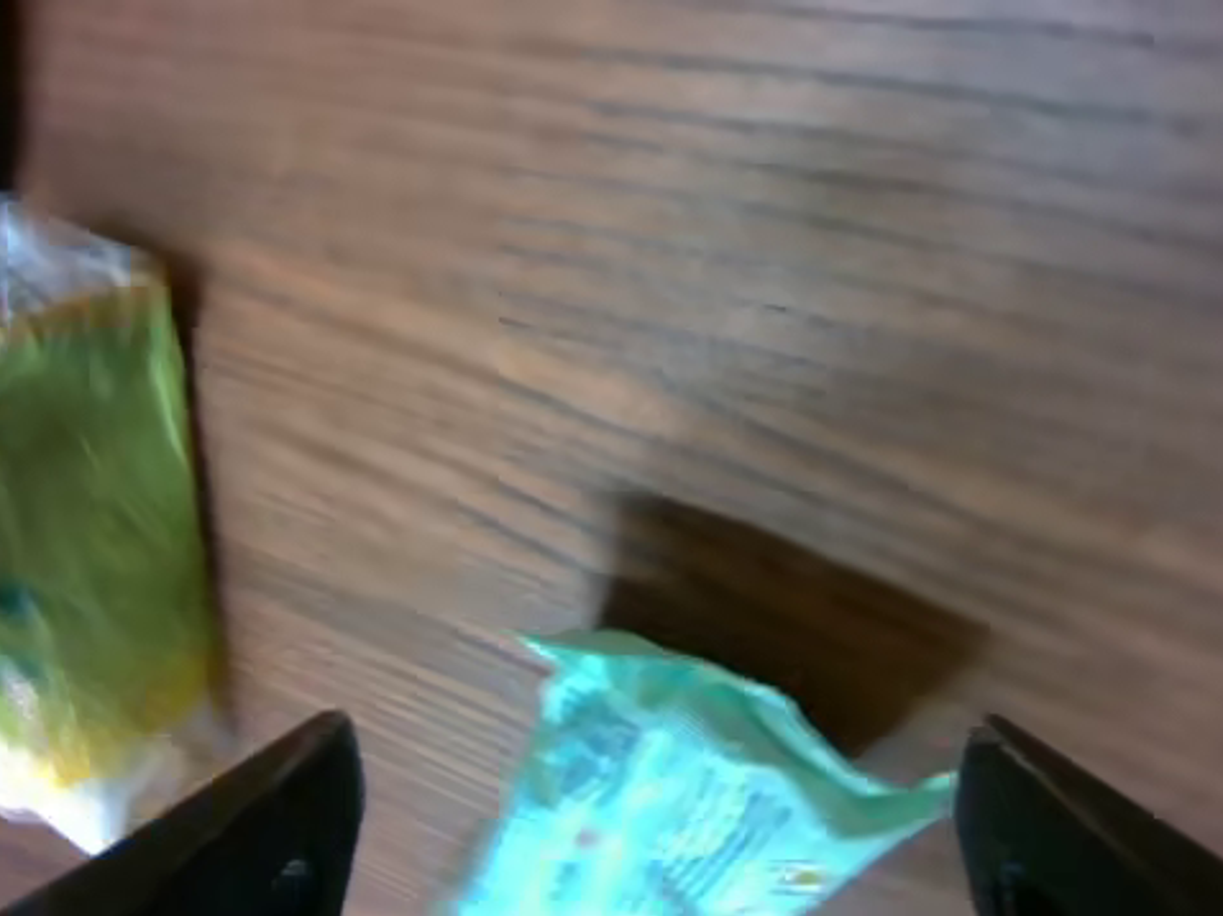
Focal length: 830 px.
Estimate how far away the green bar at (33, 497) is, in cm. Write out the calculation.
Actual size ~ 12.7 cm
Opposite edges: (33, 216), (33, 817)
Size in the image = 817 - 216 = 601 px
Distance = focal length * actual size / size in the image = 830 * 12.7 / 601 = 17.5 cm
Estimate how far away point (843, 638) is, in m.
0.171
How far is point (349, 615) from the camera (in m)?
0.200
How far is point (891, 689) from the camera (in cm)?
17.1
